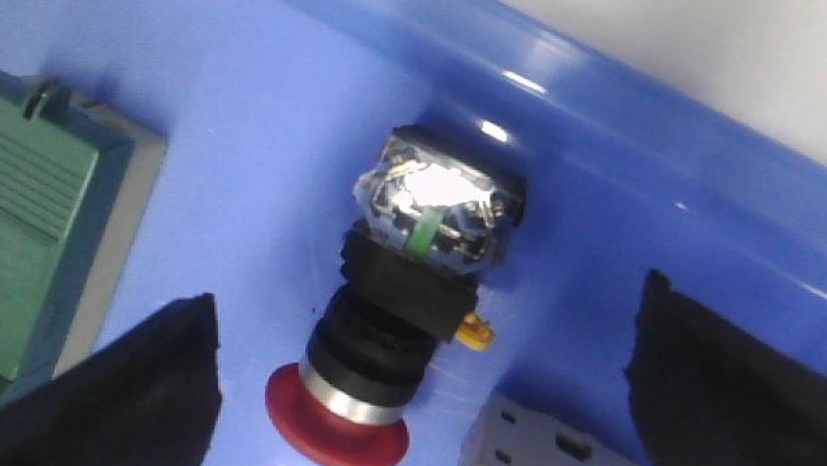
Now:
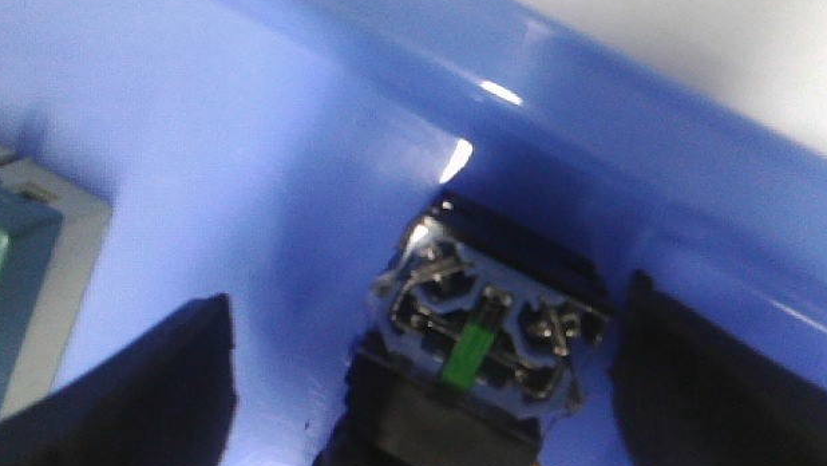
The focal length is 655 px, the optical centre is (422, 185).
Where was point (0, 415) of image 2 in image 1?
[81, 298]
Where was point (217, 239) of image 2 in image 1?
[247, 166]
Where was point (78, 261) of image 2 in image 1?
[142, 181]
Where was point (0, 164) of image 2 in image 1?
[85, 106]
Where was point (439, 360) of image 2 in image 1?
[405, 234]
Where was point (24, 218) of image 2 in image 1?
[110, 139]
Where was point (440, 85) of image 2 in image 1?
[410, 42]
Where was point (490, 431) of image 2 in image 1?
[440, 282]
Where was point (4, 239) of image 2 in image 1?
[96, 153]
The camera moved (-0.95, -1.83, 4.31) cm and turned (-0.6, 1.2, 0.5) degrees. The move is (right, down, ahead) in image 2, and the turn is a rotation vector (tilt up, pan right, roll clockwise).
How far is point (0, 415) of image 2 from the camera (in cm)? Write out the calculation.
In image 1: (81, 298)
Lens distortion: small
With the camera's turn undone = (81, 298) rotated by (0.6, -1.2, -0.5) degrees = (65, 295)
Parallax in y = 295 - 415 = -120 px
Pixels from centre = 295 - 185 = 110 px
Depth = (focal length · move down - pixels from centre · move ahead) / parallax = (655 · (-1.83) - 110 · 4.31) / (-120) = (-1198.65 - 474.1) / (-120) = -1672.75 / (-120) = 13.9 cm
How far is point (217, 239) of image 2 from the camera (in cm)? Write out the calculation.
In image 1: (247, 166)
Lens distortion: small
With the camera's turn undone = (247, 166) rotated by (0.6, -1.2, -0.5) degrees = (232, 161)
Parallax in y = 161 - 239 = -78 px
Pixels from centre = 161 - 185 = -24 px
Depth = (focal length · move down - pixels from centre · move ahead) / parallax = (655 · (-1.83) - (-24) · 4.31) / (-78) = (-1198.65 - (-103.44)) / (-78) = -1095.21 / (-78) = 14.0 cm
